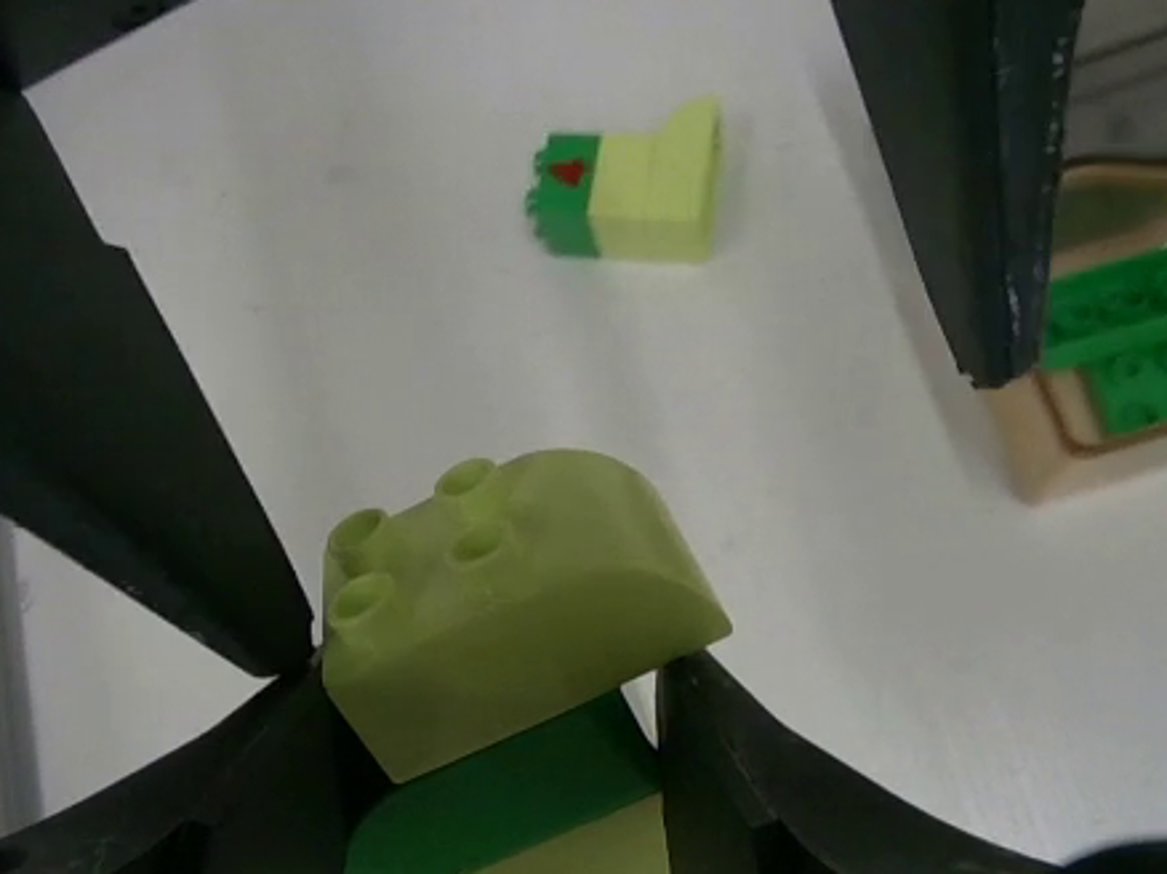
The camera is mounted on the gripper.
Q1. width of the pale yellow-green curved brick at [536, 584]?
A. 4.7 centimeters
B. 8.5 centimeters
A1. A

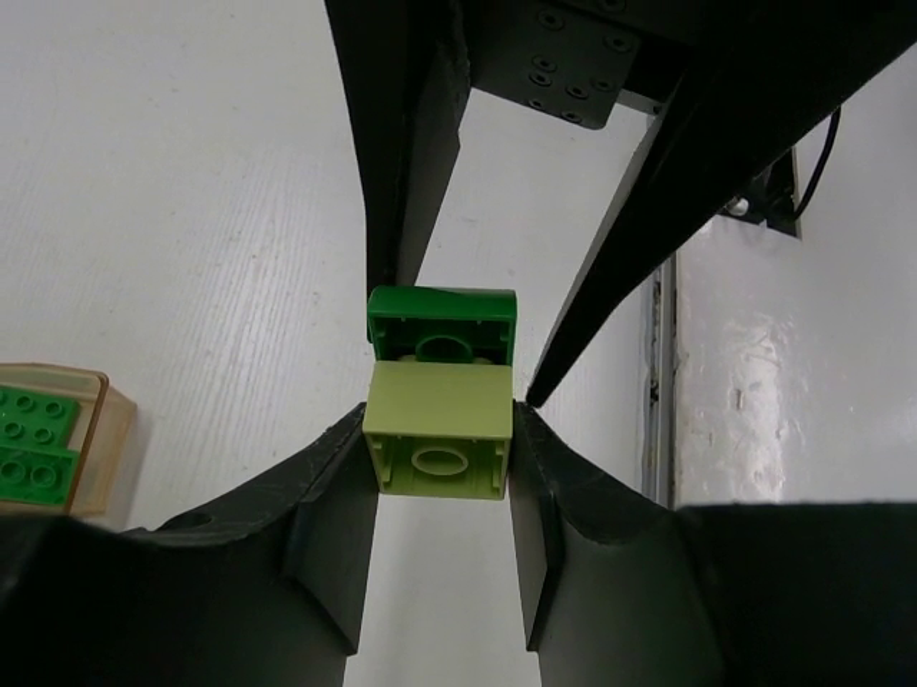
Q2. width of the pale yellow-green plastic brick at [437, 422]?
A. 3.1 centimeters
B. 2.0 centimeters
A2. A

